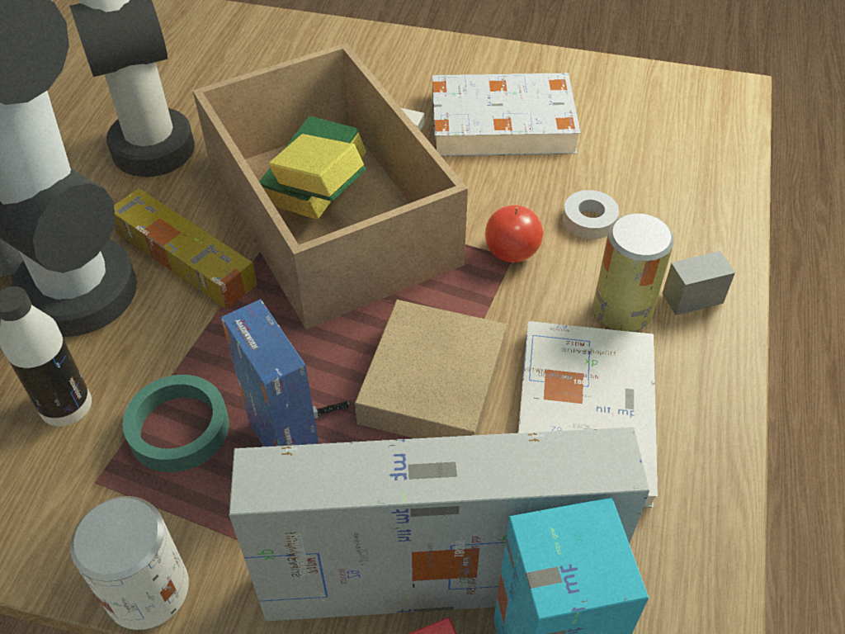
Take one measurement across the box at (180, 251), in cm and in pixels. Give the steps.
Real span ≈ 5.7 cm
Endpoints: (169, 268), (197, 227)
Span in the image = √((197 - 169)² + (268 - 227)²) = 50 px
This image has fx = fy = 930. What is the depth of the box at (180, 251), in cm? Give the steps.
Distance = focal length · real span / span in the image = 930 · 5.7 / 50 = 106.0 cm
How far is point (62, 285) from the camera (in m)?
0.983
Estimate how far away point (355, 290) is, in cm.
101.1
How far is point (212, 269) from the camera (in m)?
1.020
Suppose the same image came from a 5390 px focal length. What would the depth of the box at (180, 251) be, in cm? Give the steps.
Distance = focal length · real span / span in the image = 5390 · 5.7 / 50 = 614.5 cm
